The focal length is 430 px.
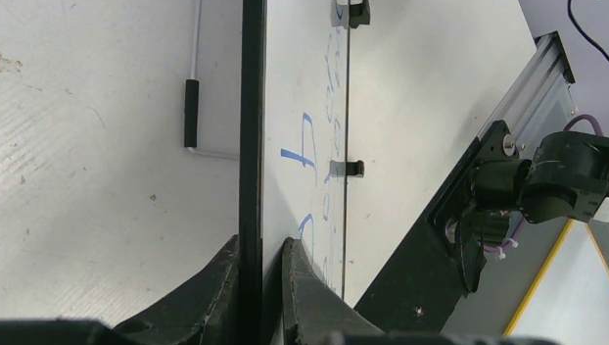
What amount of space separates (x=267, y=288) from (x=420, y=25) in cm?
45.9

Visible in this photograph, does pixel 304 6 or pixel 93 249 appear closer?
pixel 304 6

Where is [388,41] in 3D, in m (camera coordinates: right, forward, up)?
(0.089, 0.469, 0.139)

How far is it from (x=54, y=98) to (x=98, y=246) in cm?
10.5

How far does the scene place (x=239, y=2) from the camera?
364 millimetres

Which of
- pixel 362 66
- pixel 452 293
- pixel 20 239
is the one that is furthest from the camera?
pixel 452 293

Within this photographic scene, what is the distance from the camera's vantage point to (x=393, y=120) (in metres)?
0.470

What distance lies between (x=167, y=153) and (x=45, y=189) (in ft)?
0.289

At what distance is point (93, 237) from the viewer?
28.6 centimetres

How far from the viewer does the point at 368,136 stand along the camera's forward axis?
0.448 m

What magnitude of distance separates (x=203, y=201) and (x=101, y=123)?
0.313 ft

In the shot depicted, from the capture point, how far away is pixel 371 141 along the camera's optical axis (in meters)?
0.450

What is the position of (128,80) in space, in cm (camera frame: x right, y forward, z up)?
(-12.9, 30.6, 6.7)

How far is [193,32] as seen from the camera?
33.8 centimetres

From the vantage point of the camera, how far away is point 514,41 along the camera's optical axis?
62.5 centimetres

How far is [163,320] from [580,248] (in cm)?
80.1

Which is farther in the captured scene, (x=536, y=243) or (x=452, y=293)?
(x=536, y=243)

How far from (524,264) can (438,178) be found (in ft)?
0.772

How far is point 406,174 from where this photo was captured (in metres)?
0.483

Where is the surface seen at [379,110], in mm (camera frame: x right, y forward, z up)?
(78, 458, 65)

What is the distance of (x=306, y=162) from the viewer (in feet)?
0.571

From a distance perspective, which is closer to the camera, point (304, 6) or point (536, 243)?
point (304, 6)

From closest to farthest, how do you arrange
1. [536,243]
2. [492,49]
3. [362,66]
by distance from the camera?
[362,66], [492,49], [536,243]
